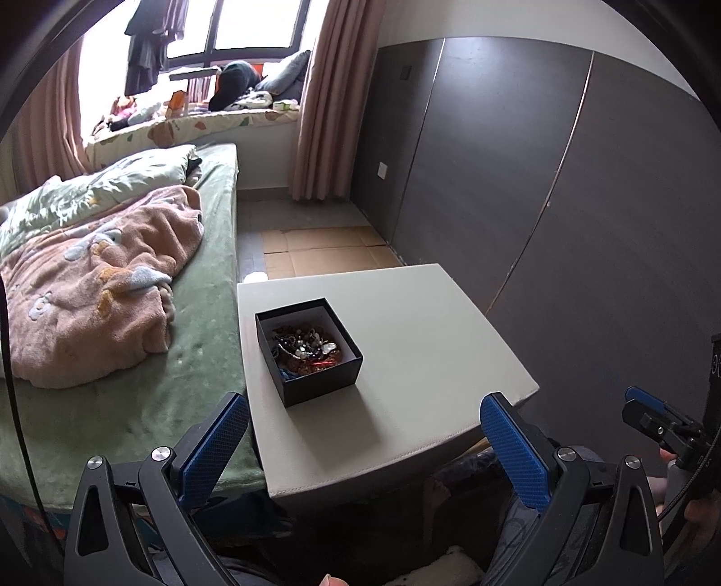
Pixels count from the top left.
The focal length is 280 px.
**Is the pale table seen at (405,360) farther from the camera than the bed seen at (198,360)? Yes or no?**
Yes

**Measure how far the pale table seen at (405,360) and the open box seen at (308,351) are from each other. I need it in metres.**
It's about 0.145m.

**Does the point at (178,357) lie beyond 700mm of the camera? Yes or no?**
No

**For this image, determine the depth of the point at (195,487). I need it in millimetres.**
Close to 60mm.

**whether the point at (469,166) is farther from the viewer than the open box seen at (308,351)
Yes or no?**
Yes

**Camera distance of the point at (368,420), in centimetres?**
Looks like 32.4cm.

